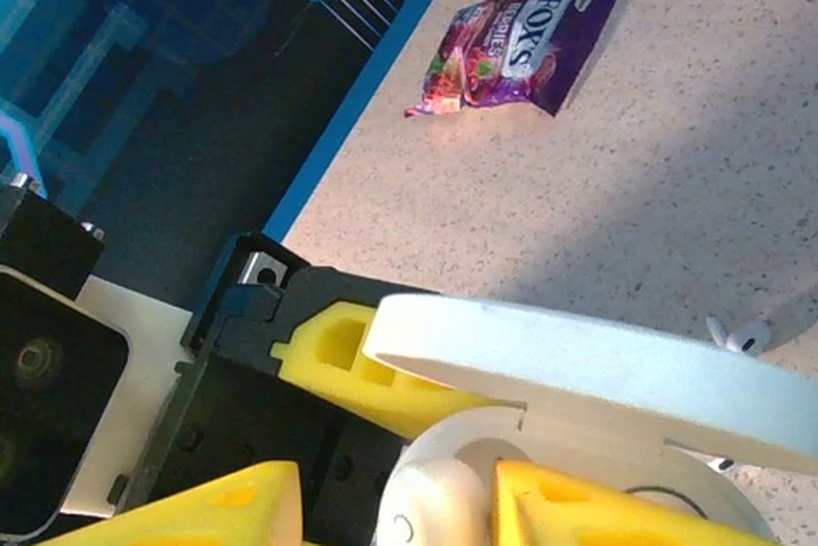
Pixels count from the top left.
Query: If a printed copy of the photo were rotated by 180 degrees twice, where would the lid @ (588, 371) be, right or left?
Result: right
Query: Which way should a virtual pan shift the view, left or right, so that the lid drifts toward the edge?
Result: left
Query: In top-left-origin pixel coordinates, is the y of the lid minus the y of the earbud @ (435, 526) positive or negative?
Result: negative
